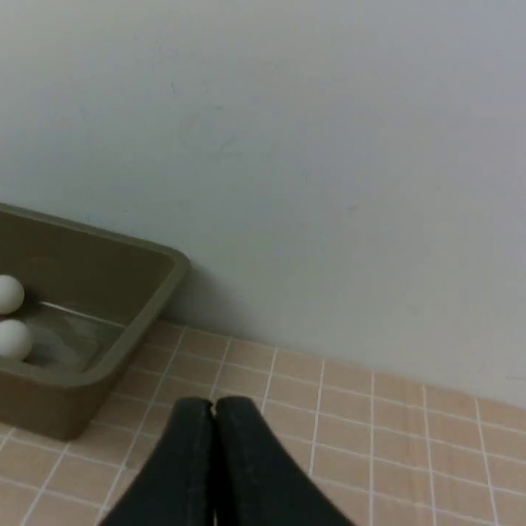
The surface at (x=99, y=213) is 9.9 cm above the work surface.
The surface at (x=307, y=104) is 24.4 cm above the work surface.
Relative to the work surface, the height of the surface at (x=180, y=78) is 24.6 cm.
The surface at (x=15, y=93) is 20.5 cm above the work surface.
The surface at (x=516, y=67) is 29.8 cm above the work surface.
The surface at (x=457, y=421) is 0.0 cm above the work surface.
